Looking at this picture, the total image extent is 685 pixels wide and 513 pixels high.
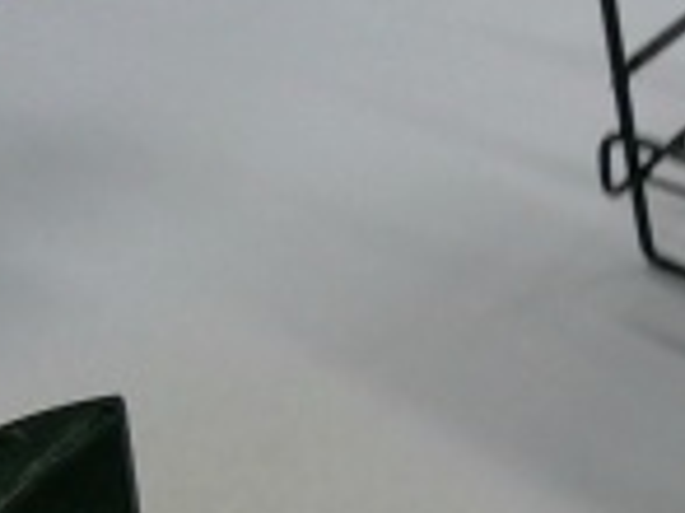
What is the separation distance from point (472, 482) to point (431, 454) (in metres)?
0.016

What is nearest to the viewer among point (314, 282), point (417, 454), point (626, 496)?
point (626, 496)

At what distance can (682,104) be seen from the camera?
35.6 centimetres

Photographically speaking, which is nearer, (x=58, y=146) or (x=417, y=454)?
(x=417, y=454)

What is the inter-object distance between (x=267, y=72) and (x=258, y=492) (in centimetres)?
23.7

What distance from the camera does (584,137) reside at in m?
0.358

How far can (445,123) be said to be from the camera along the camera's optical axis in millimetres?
391

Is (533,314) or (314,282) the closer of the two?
(533,314)

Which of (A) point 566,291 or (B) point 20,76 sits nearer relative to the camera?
(A) point 566,291

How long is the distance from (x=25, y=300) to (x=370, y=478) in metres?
0.168

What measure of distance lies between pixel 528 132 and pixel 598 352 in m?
0.119

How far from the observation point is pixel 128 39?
53.2 cm

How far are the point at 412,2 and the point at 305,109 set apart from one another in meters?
0.089

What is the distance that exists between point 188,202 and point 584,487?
20.9 cm

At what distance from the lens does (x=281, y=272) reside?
349 mm

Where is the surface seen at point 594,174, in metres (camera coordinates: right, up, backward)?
(0.086, 0.028, -0.340)

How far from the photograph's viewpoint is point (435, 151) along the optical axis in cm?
38.0

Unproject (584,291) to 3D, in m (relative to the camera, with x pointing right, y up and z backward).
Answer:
(0.073, -0.010, -0.297)

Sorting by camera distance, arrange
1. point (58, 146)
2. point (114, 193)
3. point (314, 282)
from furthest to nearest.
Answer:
1. point (58, 146)
2. point (114, 193)
3. point (314, 282)

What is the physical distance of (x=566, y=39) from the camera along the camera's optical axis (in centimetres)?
41.4

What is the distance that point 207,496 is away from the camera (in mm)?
281

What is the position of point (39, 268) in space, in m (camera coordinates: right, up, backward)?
(-0.107, -0.005, -0.395)

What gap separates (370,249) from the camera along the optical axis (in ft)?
1.132
